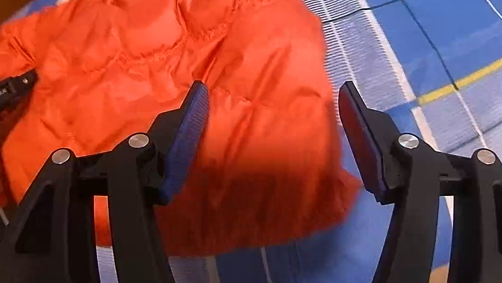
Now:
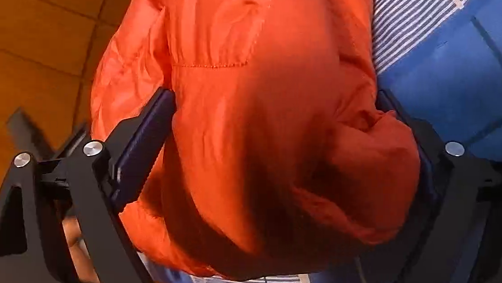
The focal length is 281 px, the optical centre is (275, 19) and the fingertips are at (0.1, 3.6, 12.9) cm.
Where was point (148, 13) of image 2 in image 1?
[173, 25]
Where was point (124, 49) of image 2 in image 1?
[128, 40]
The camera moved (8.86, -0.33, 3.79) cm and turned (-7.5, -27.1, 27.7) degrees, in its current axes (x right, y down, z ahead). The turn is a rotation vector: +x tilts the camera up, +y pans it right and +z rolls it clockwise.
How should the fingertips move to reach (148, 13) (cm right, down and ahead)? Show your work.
In image 1: (173, 25)
Lens distortion: small
With the camera's turn undone = (173, 25) rotated by (7.5, 27.1, -27.7) degrees = (310, 3)
Shift in x = 310 - 148 = 162 px
Pixels from centre = 310 - 275 = 35 px
Depth = (focal length * move right - pixels from centre * move ahead) / shift = (281 * 8.86 - 35 * 3.79) / 162 = (2489.66 - 132.65) / 162 = 2357.01 / 162 = 14.5 cm
Right of the camera ~ -7.1 cm
Down from the camera ~ -0.3 cm
From the fingertips = (right, down, depth) - fingertips = (-7.1, -0.3, 14.5) - (0.1, 3.6, 12.9) = (-7.2, -3.9, 1.6) cm
Would the fingertips close on that exact spot? no
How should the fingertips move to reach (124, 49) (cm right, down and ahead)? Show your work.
In image 1: (128, 40)
Lens distortion: large, but it mostly cancels out here
With the camera's turn undone = (128, 40) rotated by (7.5, 27.1, -27.7) degrees = (283, 32)
Shift in x = 283 - 124 = 159 px
Pixels from centre = 283 - 275 = 8 px
Depth = (focal length * move right - pixels from centre * move ahead) / shift = (281 * 8.86 - 8 * 3.79) / 159 = (2489.66 - 30.32) / 159 = 2459.34 / 159 = 15.5 cm
Right of the camera ~ -9.3 cm
Down from the camera ~ 1.9 cm
From the fingertips = (right, down, depth) - fingertips = (-9.3, 1.9, 15.5) - (0.1, 3.6, 12.9) = (-9.4, -1.7, 2.6) cm
Would the fingertips close on that exact spot? no
